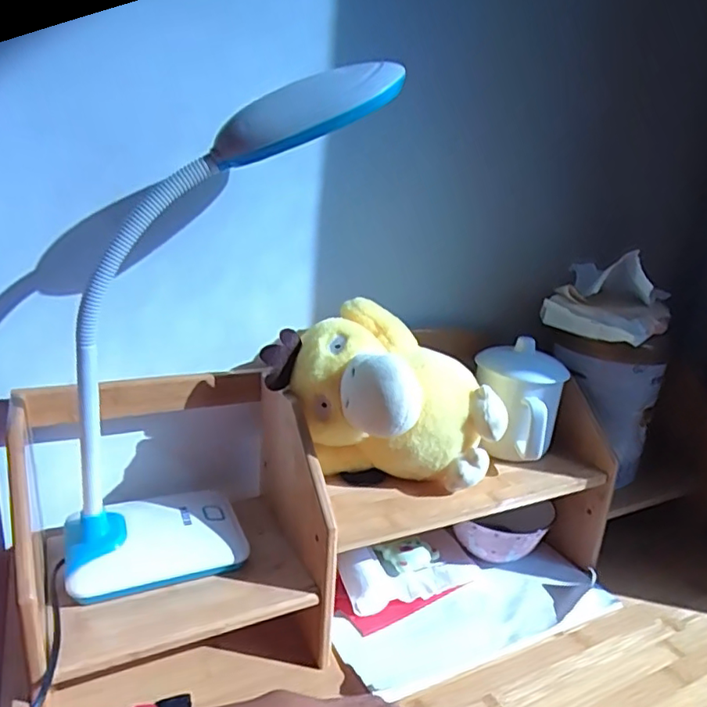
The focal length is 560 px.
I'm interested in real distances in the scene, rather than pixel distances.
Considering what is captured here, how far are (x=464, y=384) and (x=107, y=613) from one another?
35.9 cm

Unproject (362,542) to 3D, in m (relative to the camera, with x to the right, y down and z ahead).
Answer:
(0.007, 0.156, 0.467)

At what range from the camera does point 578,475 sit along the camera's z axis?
1.998 ft

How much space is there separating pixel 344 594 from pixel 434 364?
0.784ft

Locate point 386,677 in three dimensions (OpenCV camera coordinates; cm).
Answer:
(2.9, 28.0, 48.8)

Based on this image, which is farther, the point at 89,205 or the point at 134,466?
the point at 134,466

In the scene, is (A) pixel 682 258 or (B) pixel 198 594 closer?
(B) pixel 198 594

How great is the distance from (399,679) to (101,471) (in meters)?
0.332

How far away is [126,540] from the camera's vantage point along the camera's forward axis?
47.1 cm

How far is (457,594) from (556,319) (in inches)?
12.30

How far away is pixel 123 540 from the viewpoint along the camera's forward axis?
46.5 cm

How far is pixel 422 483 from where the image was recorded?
21.49 inches

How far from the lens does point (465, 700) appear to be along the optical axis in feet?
1.547

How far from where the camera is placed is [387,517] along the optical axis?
1.606ft

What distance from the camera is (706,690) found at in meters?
0.504

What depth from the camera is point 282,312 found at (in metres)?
0.656

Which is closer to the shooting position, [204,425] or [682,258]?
[204,425]

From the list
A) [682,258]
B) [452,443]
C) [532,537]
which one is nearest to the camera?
[452,443]

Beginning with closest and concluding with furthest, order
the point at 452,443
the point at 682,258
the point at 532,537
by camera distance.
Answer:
the point at 452,443 → the point at 532,537 → the point at 682,258

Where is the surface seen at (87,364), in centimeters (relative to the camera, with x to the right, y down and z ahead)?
(-20.3, 0.9, 43.1)

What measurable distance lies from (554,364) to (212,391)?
35.4 centimetres

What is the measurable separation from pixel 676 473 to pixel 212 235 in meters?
0.638

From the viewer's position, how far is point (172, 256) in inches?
20.25
